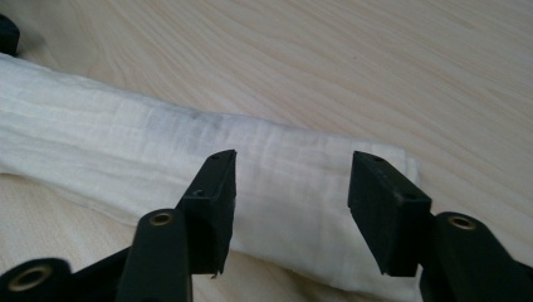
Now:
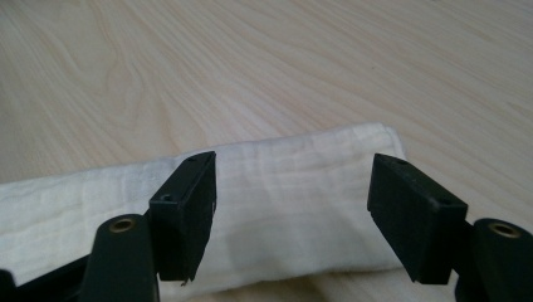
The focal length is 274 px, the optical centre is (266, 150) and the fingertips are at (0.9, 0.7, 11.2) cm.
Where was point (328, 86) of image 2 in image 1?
[310, 77]
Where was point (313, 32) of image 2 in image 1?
[296, 24]
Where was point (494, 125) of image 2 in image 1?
[474, 110]
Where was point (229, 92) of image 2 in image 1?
[211, 85]
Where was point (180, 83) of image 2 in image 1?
[162, 78]
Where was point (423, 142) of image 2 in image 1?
[404, 130]
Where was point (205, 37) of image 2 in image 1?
[187, 31]
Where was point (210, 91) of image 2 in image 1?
[192, 85]
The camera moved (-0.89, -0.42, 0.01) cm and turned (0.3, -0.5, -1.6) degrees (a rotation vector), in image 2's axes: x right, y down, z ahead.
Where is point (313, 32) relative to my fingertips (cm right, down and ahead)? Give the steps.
In image 1: (296, 24)
Lens distortion: small
With the camera's turn undone = (296, 24) rotated by (-0.3, 0.5, 1.6) degrees = (302, 27)
Parallax in x = 302 - 313 = -11 px
Pixels from centre = 302 - 266 = 36 px
Depth = (focal length * move right - pixels from centre * move ahead) / parallax = (274 * (-0.89) - 36 * 0.01) / (-11) = (-243.86 - 0.36) / (-11) = -244.22 / (-11) = 22.2 cm
Right of the camera ~ 3.9 cm
Down from the camera ~ -9.7 cm
Offset = (right, down, depth) - fingertips = (3.9, -9.7, 22.2) - (0.9, 0.7, 11.2) = (3.0, -10.4, 11.0) cm
Would the fingertips close on that exact spot? no
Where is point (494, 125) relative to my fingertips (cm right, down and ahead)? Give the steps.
In image 1: (474, 110)
Lens distortion: small
With the camera's turn undone = (474, 110) rotated by (-0.3, 0.5, 1.6) degrees = (479, 117)
Parallax in x = 479 - 494 = -15 px
Pixels from centre = 479 - 266 = 213 px
Depth = (focal length * move right - pixels from centre * move ahead) / parallax = (274 * (-0.89) - 213 * 0.01) / (-15) = (-243.86 - 2.13) / (-15) = -245.99 / (-15) = 16.4 cm
Right of the camera ~ 13.8 cm
Down from the camera ~ -1.5 cm
Offset = (right, down, depth) - fingertips = (13.8, -1.5, 16.4) - (0.9, 0.7, 11.2) = (12.9, -2.2, 5.2) cm
Would the fingertips close on that exact spot? no
